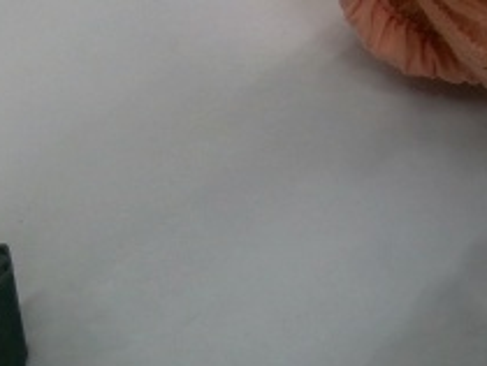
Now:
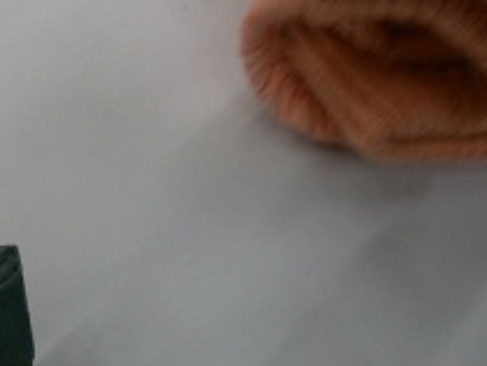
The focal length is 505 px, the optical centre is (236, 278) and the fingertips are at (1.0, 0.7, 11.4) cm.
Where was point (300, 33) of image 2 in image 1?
out of view
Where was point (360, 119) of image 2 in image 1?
[484, 20]
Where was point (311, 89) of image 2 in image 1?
[416, 7]
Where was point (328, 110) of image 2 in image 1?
[436, 24]
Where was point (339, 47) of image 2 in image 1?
out of view
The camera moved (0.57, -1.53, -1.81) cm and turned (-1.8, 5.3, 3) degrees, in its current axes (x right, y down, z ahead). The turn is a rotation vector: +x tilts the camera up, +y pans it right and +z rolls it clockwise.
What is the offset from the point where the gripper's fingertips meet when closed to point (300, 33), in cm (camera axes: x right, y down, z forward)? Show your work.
In image 1: out of view, so can't triangulate
Depth by eye ~ 12.1 cm
Right of the camera = (x - centre x) * depth / focal length = (300 - 236) * 12.1 / 505 = 1.5 cm
Down from the camera = (y - centre y) * depth / focal length = (33 - 278) * 12.1 / 505 = -5.9 cm
From the fingertips = (right, down, depth) - fingertips = (1.5, -5.9, 12.1) - (1.0, 0.7, 11.4) = (0.5, -6.6, 0.7) cm
Is that point where the fingertips would close? no
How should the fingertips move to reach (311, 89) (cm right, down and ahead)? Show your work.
In image 1: (416, 7)
Lens distortion: small
With the camera's turn undone = (416, 7) rotated by (1.8, -5.3, -3) degrees = (353, -14)
Shift in y = -14 - 89 = -103 px
Pixels from centre = -14 - 278 = -292 px
Depth = (focal length * move down - pixels from centre * move ahead) / shift = (505 * (-1.53) - (-292) * (-1.81)) / (-103) = (-772.65 - 528.52) / (-103) = -1301.17 / (-103) = 12.6 cm
Right of the camera = (x - centre x) * depth / focal length = (311 - 236) * 12.6 / 505 = 1.9 cm
Down from the camera = (y - centre y) * depth / focal length = (89 - 278) * 12.6 / 505 = -4.7 cm
From the fingertips = (right, down, depth) - fingertips = (1.9, -4.7, 12.6) - (1.0, 0.7, 11.4) = (0.9, -5.4, 1.2) cm
Is that point where the fingertips would close? no
